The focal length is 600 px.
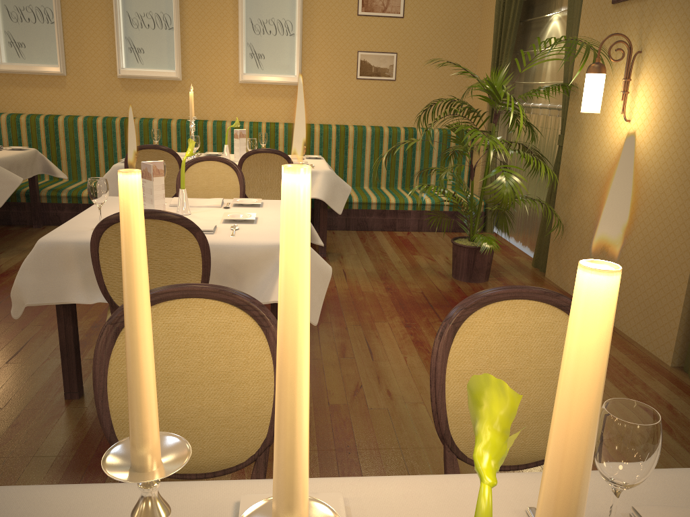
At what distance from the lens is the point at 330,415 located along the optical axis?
2661 millimetres

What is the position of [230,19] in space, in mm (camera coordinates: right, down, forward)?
(-1206, -2514, 6271)

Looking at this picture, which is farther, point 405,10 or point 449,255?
point 405,10

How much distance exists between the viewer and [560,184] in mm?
4615

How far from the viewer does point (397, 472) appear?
228 cm

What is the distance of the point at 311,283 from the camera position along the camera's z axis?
262 cm

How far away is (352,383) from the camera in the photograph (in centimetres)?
296

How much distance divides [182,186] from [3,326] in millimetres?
1460

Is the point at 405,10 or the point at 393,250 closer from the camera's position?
the point at 393,250

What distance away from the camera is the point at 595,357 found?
0.76 feet

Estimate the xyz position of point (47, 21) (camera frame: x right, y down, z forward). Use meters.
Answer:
(-3.07, -2.45, 6.17)

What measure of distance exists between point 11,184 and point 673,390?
15.9ft

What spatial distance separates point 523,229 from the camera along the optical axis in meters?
5.75

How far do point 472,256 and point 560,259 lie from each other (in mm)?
690

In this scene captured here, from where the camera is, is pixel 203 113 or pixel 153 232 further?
pixel 203 113

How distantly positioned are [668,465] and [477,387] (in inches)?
88.4

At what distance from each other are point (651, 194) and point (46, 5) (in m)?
5.96

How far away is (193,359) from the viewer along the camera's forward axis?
1.35 metres

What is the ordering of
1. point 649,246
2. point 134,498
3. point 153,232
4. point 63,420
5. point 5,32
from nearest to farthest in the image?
point 134,498 → point 153,232 → point 63,420 → point 649,246 → point 5,32

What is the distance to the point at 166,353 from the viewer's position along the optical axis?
4.40ft

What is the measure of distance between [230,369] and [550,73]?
4.89 meters

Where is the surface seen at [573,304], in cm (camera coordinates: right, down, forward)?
(9, 2, 23)

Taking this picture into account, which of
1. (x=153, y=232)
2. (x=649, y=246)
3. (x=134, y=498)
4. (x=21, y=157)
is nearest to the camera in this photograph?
(x=134, y=498)
